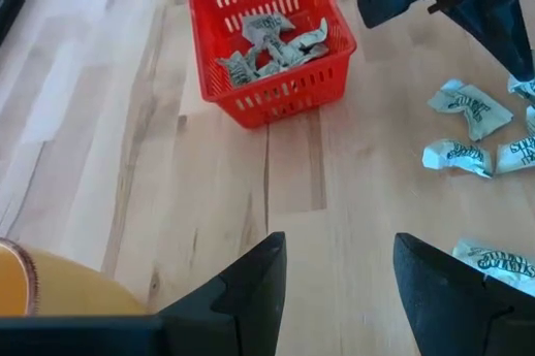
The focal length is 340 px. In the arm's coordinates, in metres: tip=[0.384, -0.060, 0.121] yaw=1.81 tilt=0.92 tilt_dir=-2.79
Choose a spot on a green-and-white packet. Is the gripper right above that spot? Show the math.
Green-and-white packet: at (458, 98)
Where the gripper would land: (357, 317)
Offset right in the picture ≈ 0.089 m
Offset up in the picture ≈ 0.150 m
Picture right, in the arm's axes = (cos(yaw), sin(yaw)) = (cos(1.81), sin(1.81)) = (-0.237, 0.972)
Picture up, in the arm's axes = (-sin(yaw), cos(yaw)) = (-0.972, -0.237)
Move = offset right × picture right + offset up × picture up = 0.089 × (-0.237, 0.972) + 0.150 × (-0.972, -0.237) = (-0.167, 0.051) m
New position = tip + move = (0.384, -0.060) + (-0.167, 0.051) = (0.217, -0.009) m
Distance to move = √((-0.167)² + 0.051²) = 0.175 m
Lined up (within 0.02 m)? 0.175 ≥ 0.02, so no
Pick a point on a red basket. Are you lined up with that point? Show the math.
Red basket: at (283, 94)
Where the gripper would land: (357, 317)
Offset right in the picture ≈ -0.041 m
Offset up in the picture ≈ 0.150 m
Picture right, in the arm's axes = (cos(yaw), sin(yaw)) = (cos(1.81), sin(1.81)) = (-0.237, 0.972)
Picture up, in the arm's axes = (-sin(yaw), cos(yaw)) = (-0.972, -0.237)
Move = offset right × picture right + offset up × picture up = -0.041 × (-0.237, 0.972) + 0.150 × (-0.972, -0.237) = (-0.136, -0.075) m
New position = tip + move = (0.384, -0.060) + (-0.136, -0.075) = (0.248, -0.135) m
Distance to move = √((-0.136)² + (-0.075)²) = 0.155 m
Lined up (within 0.02 m)? 0.155 ≥ 0.02, so no
